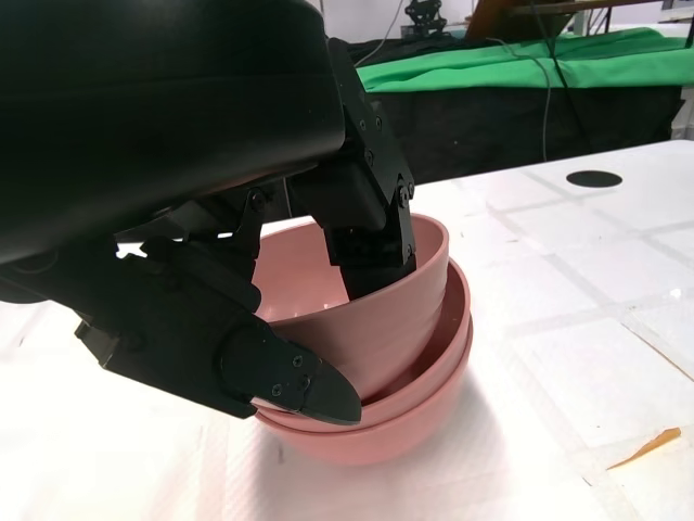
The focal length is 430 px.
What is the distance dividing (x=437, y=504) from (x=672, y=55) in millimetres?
854

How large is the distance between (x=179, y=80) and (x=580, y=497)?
220 mm

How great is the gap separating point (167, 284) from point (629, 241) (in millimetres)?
402

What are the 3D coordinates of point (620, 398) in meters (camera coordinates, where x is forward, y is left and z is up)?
(0.231, -0.145, -0.075)

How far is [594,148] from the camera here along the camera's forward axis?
772 millimetres

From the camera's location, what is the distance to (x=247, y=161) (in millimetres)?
71

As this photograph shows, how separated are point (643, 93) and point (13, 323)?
0.950m

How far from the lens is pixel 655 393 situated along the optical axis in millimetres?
231

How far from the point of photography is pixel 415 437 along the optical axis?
0.182 m

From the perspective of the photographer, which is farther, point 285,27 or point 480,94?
point 480,94

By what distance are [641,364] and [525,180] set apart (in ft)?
1.075

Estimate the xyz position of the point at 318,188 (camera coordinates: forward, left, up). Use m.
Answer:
(0.120, 0.010, 0.020)

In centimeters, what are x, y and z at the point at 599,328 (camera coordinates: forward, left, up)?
(28.1, -16.2, -4.5)

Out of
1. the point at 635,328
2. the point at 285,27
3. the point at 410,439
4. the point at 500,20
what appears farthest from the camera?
the point at 500,20

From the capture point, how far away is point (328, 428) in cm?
16.4

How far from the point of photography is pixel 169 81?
6.0 cm

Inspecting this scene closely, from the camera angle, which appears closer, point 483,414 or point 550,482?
point 550,482

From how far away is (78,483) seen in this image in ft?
0.736

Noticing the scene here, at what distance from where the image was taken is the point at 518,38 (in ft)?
2.997

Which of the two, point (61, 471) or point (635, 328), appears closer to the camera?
point (61, 471)

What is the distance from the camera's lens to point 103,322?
7.8 cm

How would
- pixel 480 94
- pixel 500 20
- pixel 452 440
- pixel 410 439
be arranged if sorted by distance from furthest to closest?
1. pixel 500 20
2. pixel 480 94
3. pixel 452 440
4. pixel 410 439

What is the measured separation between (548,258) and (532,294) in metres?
0.058
